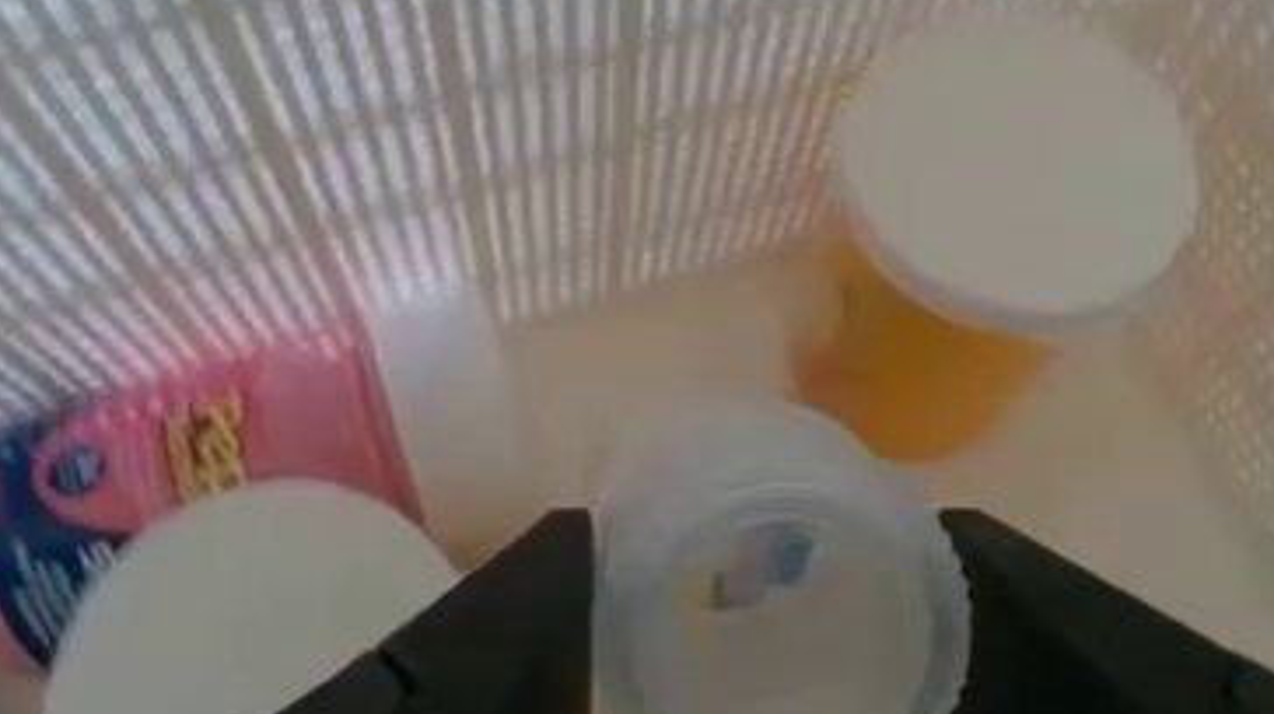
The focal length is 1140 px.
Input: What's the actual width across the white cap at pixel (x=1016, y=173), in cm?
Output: 5.0 centimetres
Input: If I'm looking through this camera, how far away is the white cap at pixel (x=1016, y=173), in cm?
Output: 15.4 centimetres
